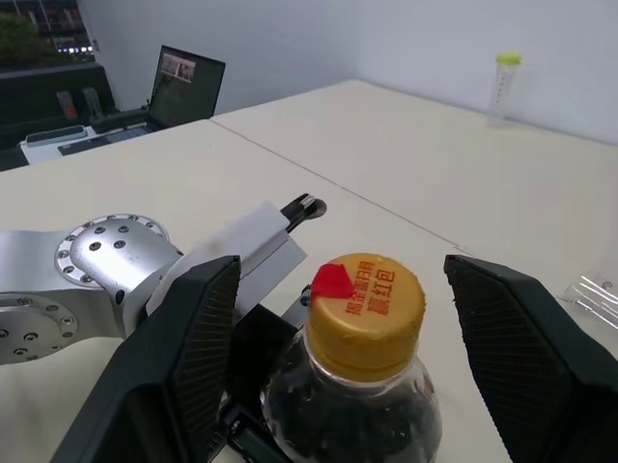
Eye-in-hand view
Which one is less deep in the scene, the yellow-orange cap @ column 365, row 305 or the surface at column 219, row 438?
The yellow-orange cap @ column 365, row 305
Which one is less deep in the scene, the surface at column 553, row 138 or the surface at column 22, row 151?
The surface at column 553, row 138
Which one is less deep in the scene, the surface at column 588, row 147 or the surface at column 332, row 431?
The surface at column 332, row 431
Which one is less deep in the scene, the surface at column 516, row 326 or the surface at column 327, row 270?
The surface at column 516, row 326
